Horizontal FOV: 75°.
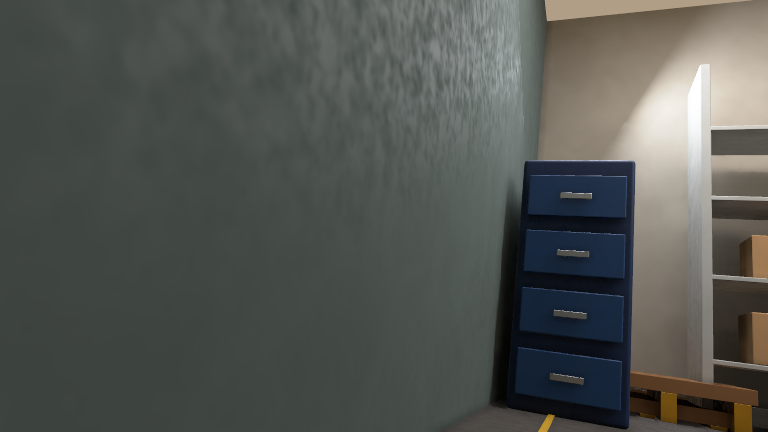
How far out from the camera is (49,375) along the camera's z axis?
431 millimetres

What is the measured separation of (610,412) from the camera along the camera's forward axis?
229.5cm

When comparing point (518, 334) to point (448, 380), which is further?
point (518, 334)

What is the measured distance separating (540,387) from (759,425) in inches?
75.10

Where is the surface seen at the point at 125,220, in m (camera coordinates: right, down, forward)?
(-0.256, 0.004, 0.495)

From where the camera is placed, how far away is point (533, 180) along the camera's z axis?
8.726ft

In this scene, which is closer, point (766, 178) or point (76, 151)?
point (76, 151)

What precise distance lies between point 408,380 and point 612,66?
3.774 m

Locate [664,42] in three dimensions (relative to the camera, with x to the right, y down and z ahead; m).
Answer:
(2.277, -1.408, 4.053)

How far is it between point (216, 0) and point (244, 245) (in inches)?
12.06

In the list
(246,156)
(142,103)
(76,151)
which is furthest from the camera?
(246,156)

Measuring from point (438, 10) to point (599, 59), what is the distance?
3.320 metres

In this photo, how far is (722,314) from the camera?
3.450 meters

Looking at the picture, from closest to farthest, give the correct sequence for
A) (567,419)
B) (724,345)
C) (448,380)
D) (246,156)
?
(246,156), (448,380), (567,419), (724,345)

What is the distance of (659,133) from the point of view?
389.3 centimetres

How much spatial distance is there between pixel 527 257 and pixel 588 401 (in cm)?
72.6

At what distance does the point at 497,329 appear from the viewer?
2634mm

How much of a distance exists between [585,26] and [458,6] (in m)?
3.231

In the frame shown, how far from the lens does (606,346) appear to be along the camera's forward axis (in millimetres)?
2368

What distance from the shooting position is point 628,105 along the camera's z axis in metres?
4.031

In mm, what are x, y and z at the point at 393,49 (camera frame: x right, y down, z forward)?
(21, -376, 1128)

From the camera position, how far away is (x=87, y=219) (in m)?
0.457

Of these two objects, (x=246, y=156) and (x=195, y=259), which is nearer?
(x=195, y=259)
